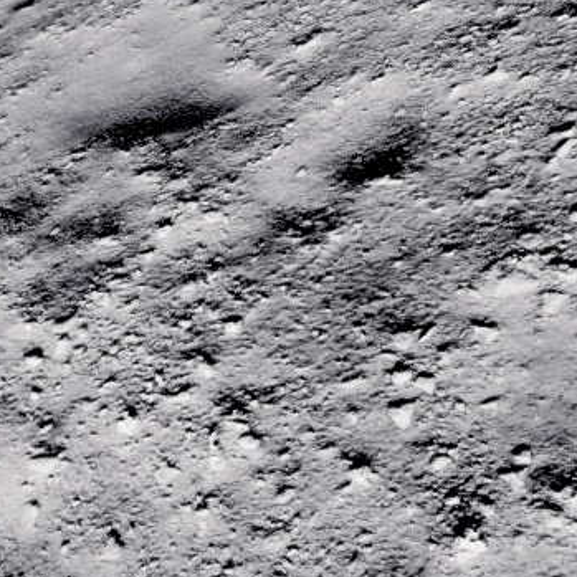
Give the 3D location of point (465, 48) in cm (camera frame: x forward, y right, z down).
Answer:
(265, 77, -104)

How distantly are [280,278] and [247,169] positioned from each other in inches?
27.8

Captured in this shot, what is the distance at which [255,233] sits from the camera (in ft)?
7.63

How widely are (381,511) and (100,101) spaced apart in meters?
3.01

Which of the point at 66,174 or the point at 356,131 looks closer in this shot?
the point at 356,131

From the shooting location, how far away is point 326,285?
205 centimetres

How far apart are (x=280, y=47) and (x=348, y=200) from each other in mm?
1310

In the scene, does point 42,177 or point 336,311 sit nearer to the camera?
point 336,311

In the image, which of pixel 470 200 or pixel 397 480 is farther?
pixel 470 200

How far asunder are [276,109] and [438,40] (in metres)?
0.80

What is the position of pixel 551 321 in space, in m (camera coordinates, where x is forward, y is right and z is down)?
(1.70, 0.80, 0.12)

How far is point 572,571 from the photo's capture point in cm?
125

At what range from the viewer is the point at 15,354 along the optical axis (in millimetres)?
2300

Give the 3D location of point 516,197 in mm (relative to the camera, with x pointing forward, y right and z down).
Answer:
(2052, 808, -303)

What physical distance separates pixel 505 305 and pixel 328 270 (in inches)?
25.2

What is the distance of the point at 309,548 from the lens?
1.45m

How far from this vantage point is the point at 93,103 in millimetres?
3431

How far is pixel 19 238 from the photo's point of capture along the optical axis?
2813 mm

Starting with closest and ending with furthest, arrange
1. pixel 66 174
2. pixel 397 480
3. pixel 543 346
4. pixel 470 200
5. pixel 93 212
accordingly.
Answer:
pixel 397 480, pixel 543 346, pixel 470 200, pixel 93 212, pixel 66 174

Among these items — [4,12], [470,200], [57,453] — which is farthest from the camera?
[4,12]

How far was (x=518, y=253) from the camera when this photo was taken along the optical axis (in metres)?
1.89

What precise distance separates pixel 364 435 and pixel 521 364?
511 mm

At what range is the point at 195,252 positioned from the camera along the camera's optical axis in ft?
7.76
